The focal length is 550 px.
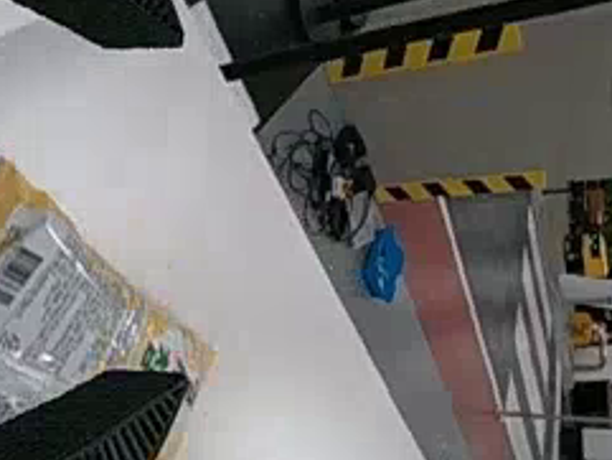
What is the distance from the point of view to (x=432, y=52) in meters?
2.054

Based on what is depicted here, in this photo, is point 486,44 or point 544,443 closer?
point 486,44

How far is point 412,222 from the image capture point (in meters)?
3.059

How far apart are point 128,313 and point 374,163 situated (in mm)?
2138

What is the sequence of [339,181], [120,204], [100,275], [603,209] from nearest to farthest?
[100,275], [120,204], [339,181], [603,209]

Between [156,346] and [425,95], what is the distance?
1.977m

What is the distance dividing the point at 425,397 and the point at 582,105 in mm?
1858

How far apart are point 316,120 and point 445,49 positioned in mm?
574

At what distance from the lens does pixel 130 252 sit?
1.543 ft

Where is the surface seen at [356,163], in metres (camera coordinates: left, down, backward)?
(-0.234, -0.299, -2.475)

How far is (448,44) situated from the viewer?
6.625 ft

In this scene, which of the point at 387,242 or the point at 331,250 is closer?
the point at 331,250

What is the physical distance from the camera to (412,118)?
227.6 centimetres

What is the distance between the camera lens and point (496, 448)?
4463 millimetres

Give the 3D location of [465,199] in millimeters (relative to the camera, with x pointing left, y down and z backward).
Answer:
(-1220, -232, -4076)

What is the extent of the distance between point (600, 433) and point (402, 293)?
7917 millimetres

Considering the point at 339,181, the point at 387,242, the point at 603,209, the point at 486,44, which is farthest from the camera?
the point at 603,209

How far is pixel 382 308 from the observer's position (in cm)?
264.0

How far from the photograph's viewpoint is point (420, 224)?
317.4cm

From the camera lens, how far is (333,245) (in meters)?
2.245

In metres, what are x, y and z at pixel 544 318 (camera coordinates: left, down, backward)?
(-3.292, 1.238, -7.277)

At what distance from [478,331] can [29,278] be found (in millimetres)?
4212
